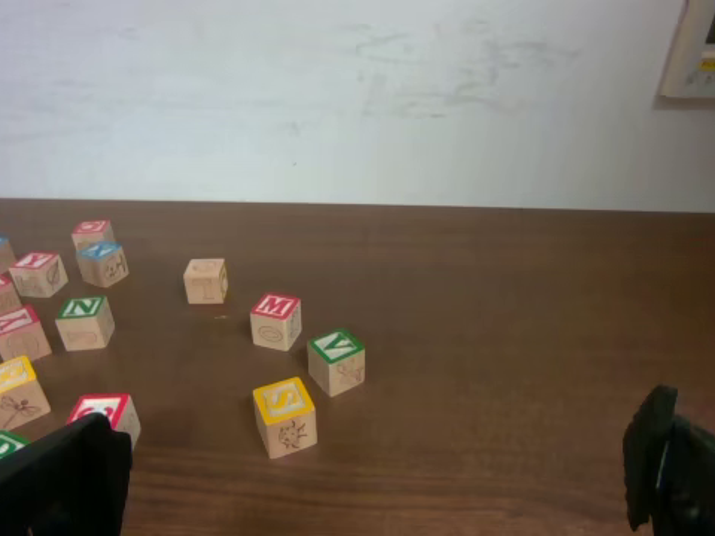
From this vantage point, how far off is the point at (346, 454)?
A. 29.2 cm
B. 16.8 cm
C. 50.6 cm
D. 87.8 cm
A. 29.2 cm

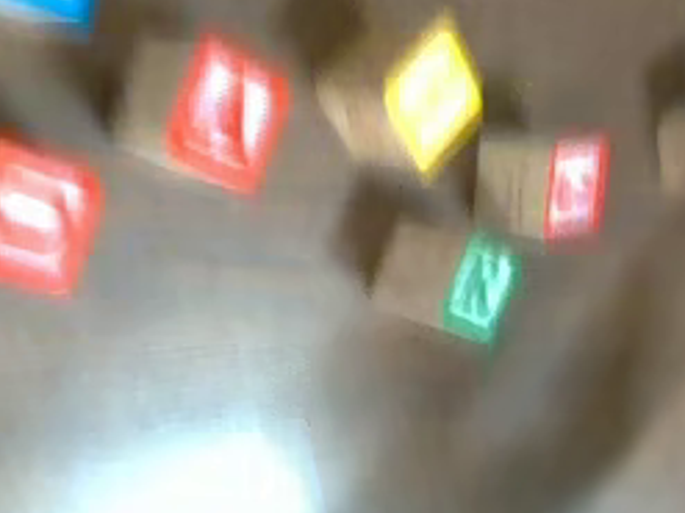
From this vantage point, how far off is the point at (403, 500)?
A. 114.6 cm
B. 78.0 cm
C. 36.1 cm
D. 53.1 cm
C. 36.1 cm

